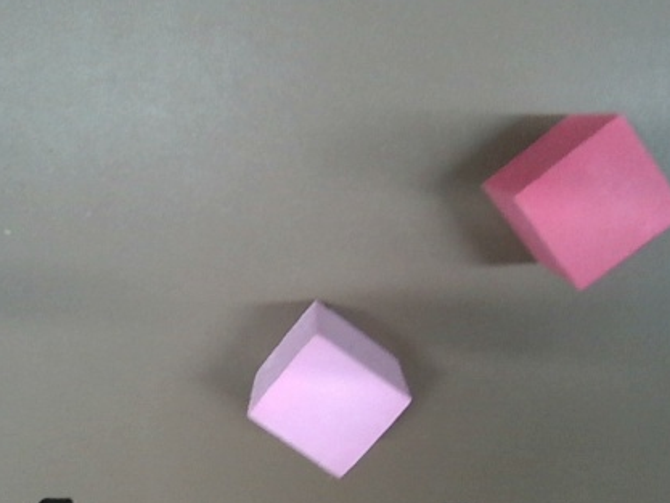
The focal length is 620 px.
Question: Does this frame include the loose red block? Reply YES or NO.
Answer: YES

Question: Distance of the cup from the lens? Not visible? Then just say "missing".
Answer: missing

